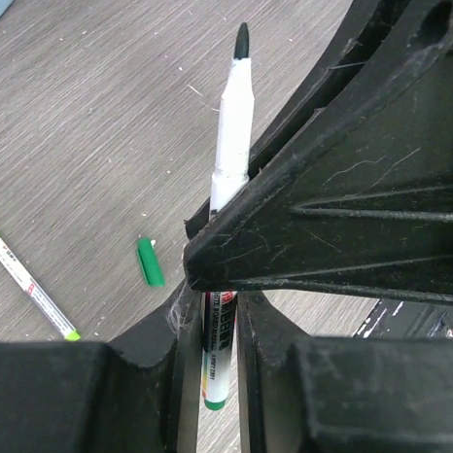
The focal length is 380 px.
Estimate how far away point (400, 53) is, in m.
0.07
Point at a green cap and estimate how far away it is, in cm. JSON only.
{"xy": [150, 266], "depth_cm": 31.1}
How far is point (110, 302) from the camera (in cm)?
30.7
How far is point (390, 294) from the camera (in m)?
0.10
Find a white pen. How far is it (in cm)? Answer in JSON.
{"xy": [230, 176], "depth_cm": 9.7}
